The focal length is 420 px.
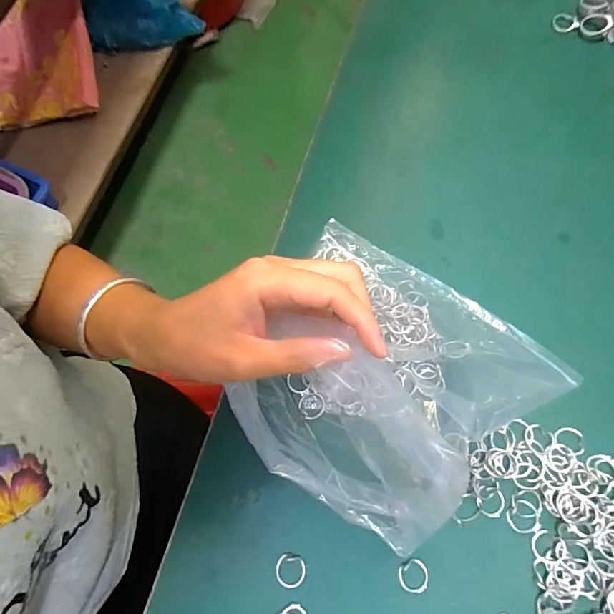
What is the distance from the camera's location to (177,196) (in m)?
1.161

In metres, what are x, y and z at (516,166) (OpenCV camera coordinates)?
(0.191, -0.129, 0.381)

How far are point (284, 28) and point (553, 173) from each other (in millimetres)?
1121

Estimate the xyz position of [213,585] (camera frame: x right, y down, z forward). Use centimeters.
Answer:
(-6.5, 19.4, 29.1)

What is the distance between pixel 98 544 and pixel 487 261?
0.381m

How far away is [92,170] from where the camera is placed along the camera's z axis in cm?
105.0

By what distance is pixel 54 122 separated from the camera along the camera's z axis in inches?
37.99

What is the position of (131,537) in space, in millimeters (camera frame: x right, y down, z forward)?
(-162, 212, 383)

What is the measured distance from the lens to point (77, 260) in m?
0.322

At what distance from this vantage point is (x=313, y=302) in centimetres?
20.0

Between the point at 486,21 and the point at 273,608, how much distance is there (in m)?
0.551

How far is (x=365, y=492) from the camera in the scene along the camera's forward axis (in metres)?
0.282

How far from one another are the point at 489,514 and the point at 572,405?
0.352 feet

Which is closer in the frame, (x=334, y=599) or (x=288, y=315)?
(x=288, y=315)

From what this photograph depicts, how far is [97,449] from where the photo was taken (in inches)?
12.19

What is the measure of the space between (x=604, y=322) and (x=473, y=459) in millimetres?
164

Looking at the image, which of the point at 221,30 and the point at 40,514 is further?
the point at 221,30

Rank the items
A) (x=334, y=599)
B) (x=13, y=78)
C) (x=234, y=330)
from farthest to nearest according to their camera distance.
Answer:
(x=13, y=78), (x=334, y=599), (x=234, y=330)

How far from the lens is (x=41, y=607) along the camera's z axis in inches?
11.12

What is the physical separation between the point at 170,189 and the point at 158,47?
1.106ft

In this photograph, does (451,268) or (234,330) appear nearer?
(234,330)

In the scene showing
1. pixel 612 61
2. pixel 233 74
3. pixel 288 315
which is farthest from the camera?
pixel 233 74

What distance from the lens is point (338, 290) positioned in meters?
0.197
